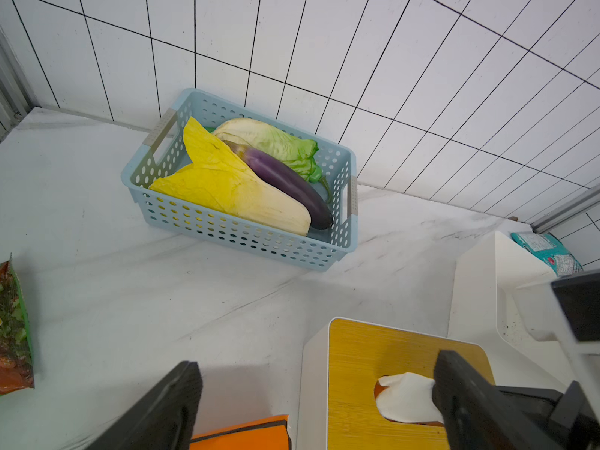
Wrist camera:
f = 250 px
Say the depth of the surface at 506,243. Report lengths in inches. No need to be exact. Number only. 18
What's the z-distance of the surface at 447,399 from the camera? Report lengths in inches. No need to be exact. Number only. 3
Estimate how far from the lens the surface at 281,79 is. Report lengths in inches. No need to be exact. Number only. 16
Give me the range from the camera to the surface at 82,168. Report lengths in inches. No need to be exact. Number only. 14
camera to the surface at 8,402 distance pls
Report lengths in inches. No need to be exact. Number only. 9
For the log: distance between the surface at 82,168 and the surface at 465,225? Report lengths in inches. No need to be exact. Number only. 29
